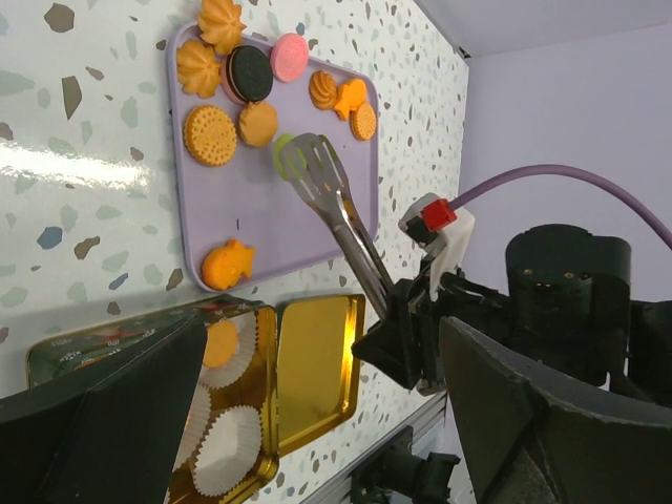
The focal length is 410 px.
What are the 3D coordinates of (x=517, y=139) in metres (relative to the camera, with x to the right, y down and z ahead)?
(0.363, -0.242, 0.847)

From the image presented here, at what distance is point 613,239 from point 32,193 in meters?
0.349

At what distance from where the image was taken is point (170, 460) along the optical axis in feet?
0.381

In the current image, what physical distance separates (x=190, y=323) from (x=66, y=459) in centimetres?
6.3

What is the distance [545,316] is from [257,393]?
9.93 inches

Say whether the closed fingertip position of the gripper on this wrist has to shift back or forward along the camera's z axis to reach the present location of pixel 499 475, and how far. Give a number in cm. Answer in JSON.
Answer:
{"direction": "back", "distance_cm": 5.4}

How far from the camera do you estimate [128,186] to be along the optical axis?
29.3 cm

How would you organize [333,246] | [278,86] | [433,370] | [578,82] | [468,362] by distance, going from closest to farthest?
[468,362] < [433,370] < [278,86] < [333,246] < [578,82]

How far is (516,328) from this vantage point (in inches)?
11.55

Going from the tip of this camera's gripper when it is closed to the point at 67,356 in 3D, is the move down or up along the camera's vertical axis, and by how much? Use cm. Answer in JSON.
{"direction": "down", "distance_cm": 3.4}

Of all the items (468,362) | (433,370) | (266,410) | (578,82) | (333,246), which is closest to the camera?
(468,362)

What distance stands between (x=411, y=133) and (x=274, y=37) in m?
0.322

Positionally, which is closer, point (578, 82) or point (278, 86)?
point (278, 86)

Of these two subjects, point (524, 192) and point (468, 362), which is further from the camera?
point (524, 192)

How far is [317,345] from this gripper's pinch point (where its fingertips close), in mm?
368

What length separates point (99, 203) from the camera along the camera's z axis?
278mm

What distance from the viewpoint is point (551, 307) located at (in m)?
0.250

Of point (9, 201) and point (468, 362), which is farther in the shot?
point (9, 201)

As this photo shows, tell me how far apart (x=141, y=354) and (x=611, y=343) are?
0.265 metres

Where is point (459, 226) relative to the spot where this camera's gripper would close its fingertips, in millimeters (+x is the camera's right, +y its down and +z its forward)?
(99, -47, 170)

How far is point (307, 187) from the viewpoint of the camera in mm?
360

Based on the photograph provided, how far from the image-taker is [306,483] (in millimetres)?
516

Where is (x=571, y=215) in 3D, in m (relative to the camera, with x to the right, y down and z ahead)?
(0.446, -0.077, 0.791)

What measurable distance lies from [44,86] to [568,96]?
33.69 inches

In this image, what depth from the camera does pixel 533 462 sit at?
77mm

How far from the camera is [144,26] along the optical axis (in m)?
0.291

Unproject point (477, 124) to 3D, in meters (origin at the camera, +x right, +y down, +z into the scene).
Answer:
(0.293, -0.286, 0.889)
